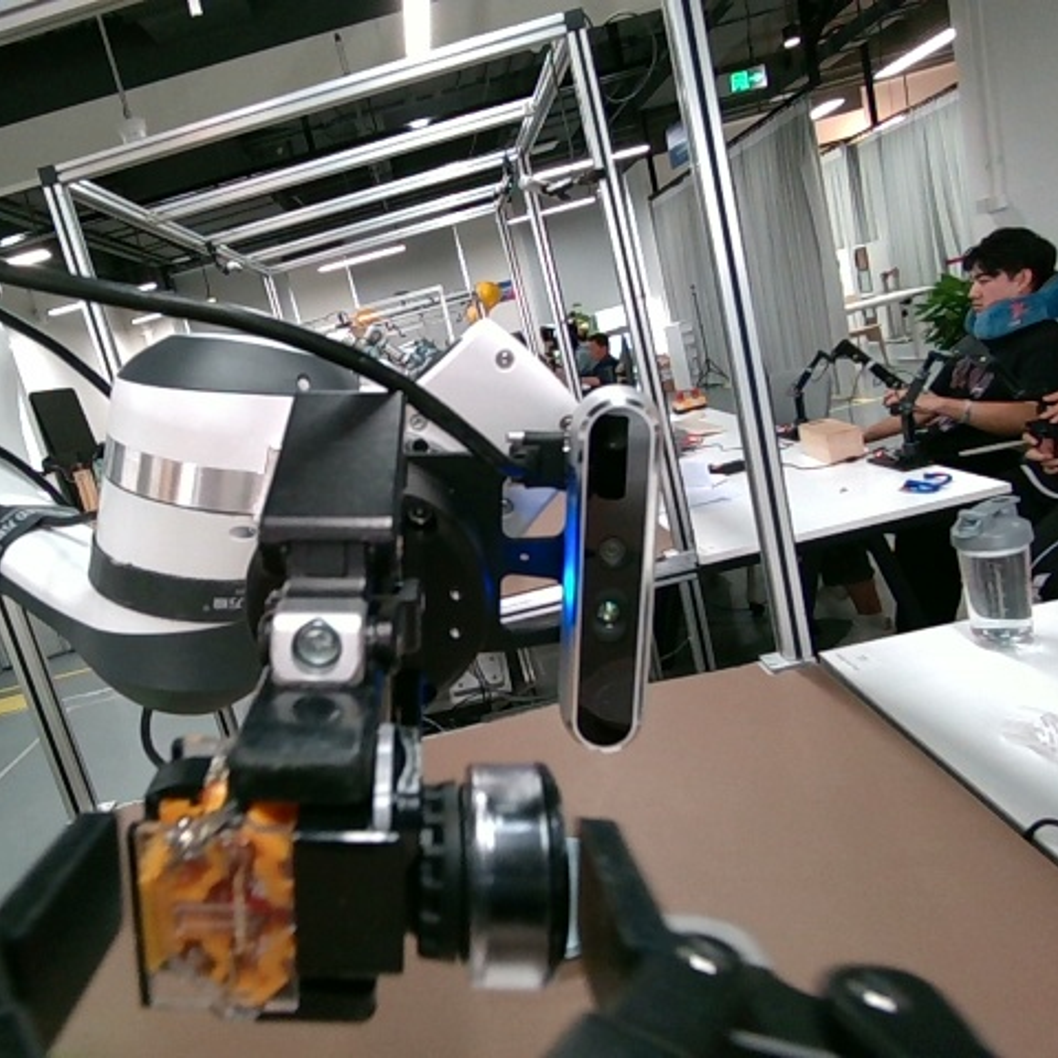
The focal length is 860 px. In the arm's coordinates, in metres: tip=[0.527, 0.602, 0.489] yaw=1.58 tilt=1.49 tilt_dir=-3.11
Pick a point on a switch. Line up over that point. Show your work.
Switch: at (338, 880)
Where the gripper would land: (354, 843)
Offset right in the image ≈ 0.001 m
Offset up in the image ≈ -0.025 m
Image right, in the arm's axes = (cos(yaw), sin(yaw)) = (cos(1.58), sin(1.58)) = (-0.009, 1.000)
Image up, in the arm's axes = (-sin(yaw), cos(yaw)) = (-1.000, -0.009)
Move = offset right · image right + offset up · image up = 0.001 · (-0.009, 1.000) + (-0.025) · (-1.000, -0.009) = (0.025, 0.001) m
Goal = tip + move = (0.527, 0.602) + (0.025, 0.001) = (0.552, 0.603) m
Distance to move = √(0.025² + 0.001²) = 0.025 m
Lined up before moving (within 0.02 m)? 0.025 ≥ 0.02, so no
